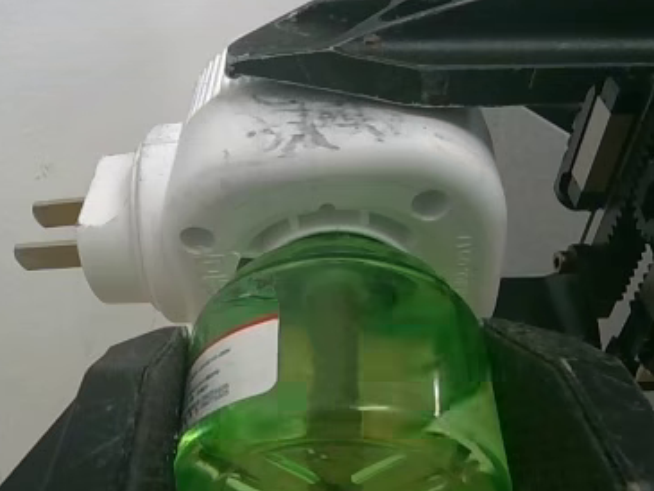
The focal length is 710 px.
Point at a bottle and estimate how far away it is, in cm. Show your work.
Location: (339, 447)
Endpoints: (183, 433), (487, 377)
Span in pixels = √((487 − 183)² + (433 − 377)²) = 309 px
True span ≈ 3.6 cm
Depth = focal length × true span ÷ span in pixels = 710 × 3.6 ÷ 309 = 8.3 cm
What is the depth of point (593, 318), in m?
0.134
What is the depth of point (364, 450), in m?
0.076
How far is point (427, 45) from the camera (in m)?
0.094
